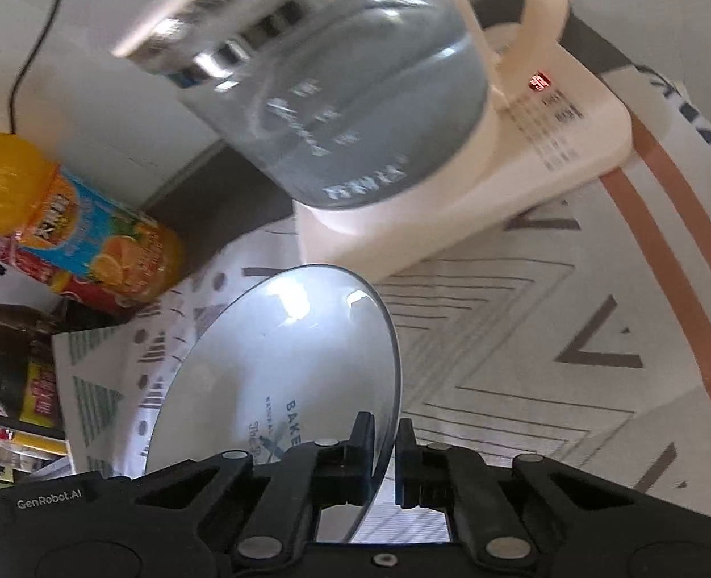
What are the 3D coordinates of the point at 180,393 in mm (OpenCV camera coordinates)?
(-97, 56, 214)

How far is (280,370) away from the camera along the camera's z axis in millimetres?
198

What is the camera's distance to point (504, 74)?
0.211 metres

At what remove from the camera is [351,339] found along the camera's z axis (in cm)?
17.5

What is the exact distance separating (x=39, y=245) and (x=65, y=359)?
0.435 ft

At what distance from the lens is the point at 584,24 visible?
0.266 meters

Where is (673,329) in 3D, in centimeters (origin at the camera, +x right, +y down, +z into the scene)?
(15.2, 1.7, 16.0)

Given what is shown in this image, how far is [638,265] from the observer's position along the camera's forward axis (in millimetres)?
182

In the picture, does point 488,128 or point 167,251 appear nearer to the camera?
point 488,128

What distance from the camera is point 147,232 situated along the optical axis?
35.7cm

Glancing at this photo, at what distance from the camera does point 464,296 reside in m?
0.225

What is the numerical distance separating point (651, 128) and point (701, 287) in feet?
0.356

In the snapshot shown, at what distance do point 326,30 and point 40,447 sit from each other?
1.491 ft

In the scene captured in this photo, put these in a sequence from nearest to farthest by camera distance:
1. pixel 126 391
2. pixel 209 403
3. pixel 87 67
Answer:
1. pixel 209 403
2. pixel 87 67
3. pixel 126 391

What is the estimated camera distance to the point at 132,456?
0.331 m

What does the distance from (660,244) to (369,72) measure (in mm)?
168

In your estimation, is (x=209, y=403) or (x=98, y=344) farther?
(x=98, y=344)
